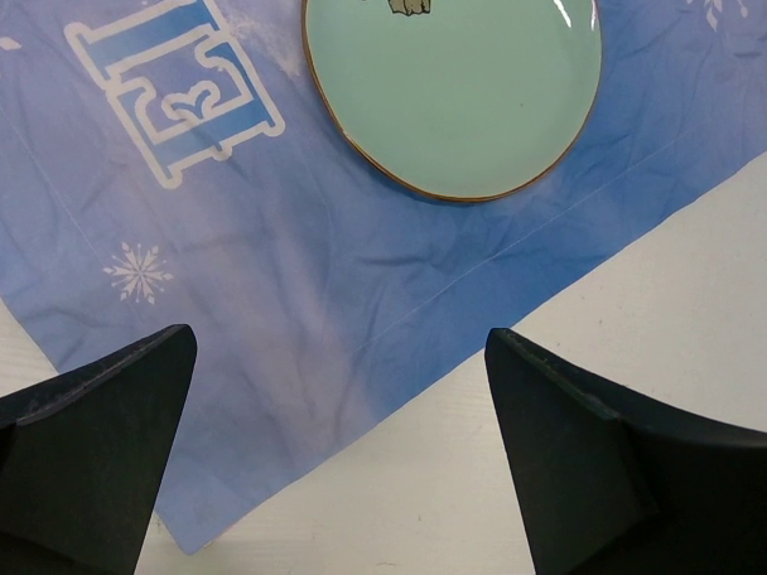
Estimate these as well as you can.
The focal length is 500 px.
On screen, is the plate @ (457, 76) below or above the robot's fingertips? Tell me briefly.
In the photo, the plate @ (457, 76) is above the robot's fingertips.

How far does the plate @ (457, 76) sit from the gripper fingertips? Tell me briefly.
I estimate 9.0 inches.

